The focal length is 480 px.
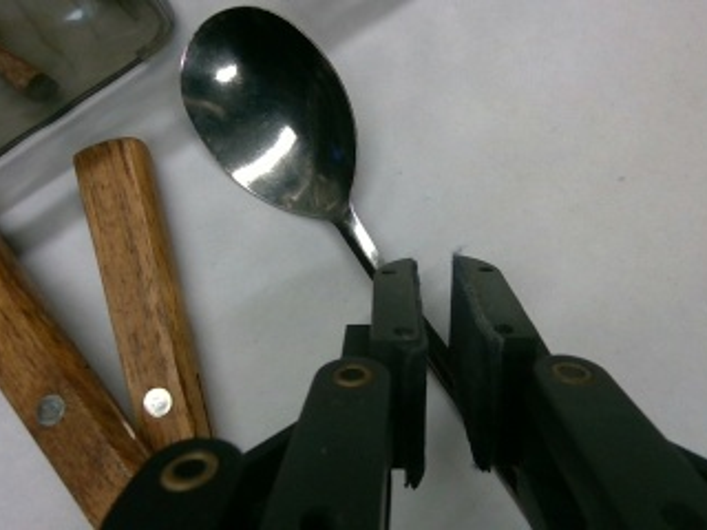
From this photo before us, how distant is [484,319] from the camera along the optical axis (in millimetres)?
76

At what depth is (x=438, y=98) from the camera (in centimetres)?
12.3

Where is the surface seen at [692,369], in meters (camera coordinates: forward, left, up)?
(0.109, -0.082, -0.025)

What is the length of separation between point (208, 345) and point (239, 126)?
0.051 m

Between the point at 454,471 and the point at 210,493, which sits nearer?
the point at 210,493

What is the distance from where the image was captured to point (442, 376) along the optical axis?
0.335ft

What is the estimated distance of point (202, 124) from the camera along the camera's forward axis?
0.101 m

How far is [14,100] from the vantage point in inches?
4.44

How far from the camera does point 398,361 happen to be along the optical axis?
0.236ft

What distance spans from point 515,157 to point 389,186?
1.31 inches

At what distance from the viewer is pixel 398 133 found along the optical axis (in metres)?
0.122

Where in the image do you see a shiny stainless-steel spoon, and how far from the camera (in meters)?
(270,115), 0.101 meters

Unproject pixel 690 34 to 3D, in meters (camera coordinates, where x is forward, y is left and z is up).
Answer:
(0.123, -0.092, 0.063)

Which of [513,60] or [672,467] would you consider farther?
[513,60]

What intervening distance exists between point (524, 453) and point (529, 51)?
104 mm

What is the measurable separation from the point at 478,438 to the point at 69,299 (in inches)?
3.95

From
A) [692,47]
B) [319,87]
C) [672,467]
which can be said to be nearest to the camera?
[672,467]

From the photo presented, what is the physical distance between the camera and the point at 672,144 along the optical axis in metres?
0.118
